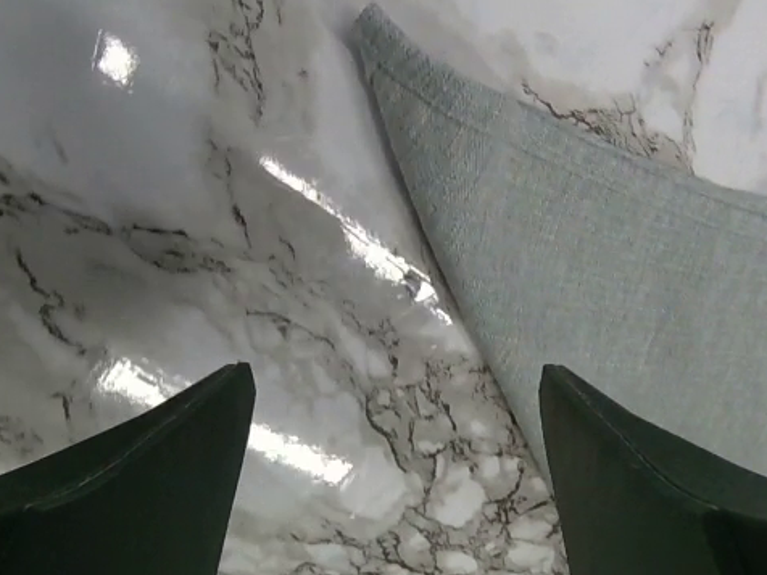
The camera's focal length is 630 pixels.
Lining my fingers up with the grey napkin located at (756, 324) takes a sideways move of 16.9 centimeters to the right.
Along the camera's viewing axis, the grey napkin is 30.4 centimeters out.
